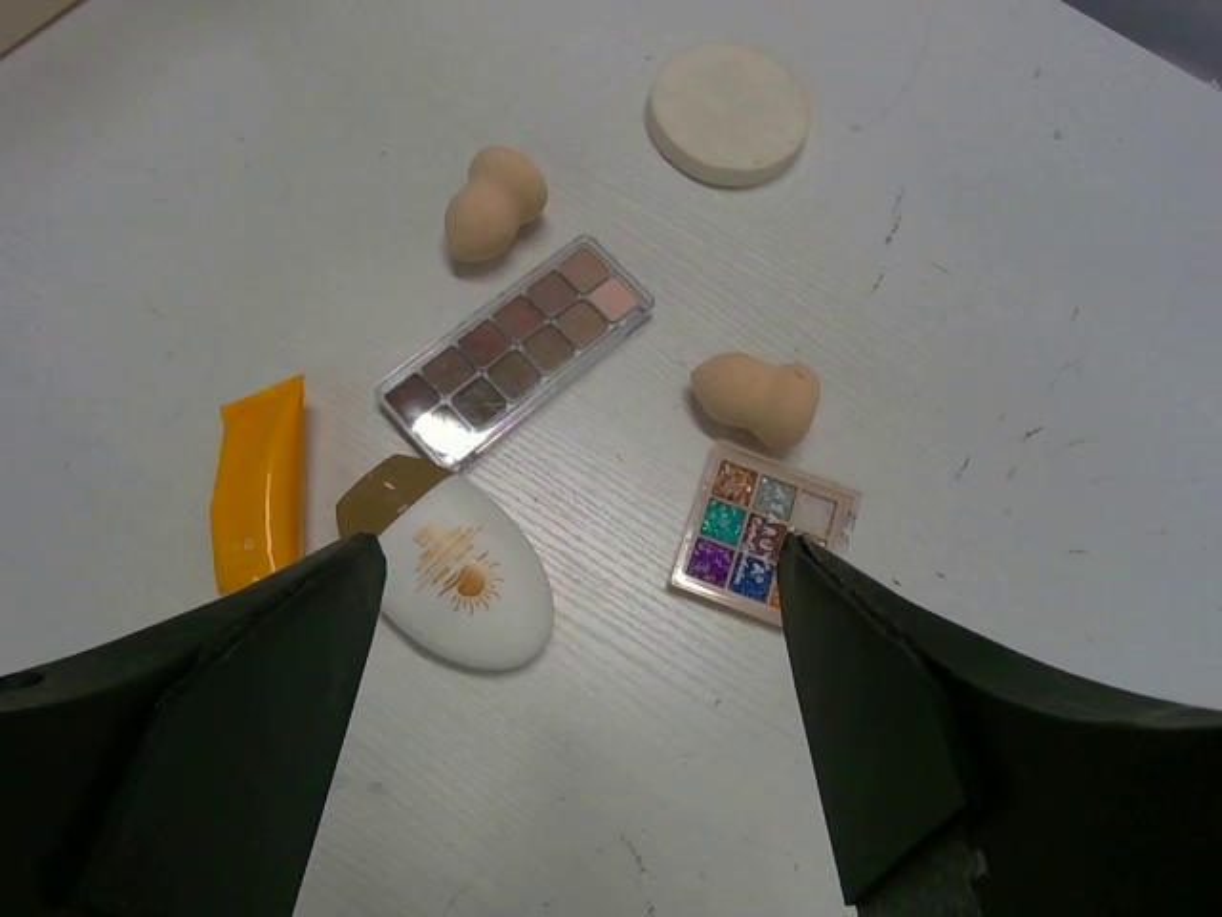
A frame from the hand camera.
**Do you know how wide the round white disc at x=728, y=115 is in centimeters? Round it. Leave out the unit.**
9

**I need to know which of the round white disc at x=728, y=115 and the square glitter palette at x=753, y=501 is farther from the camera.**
round white disc

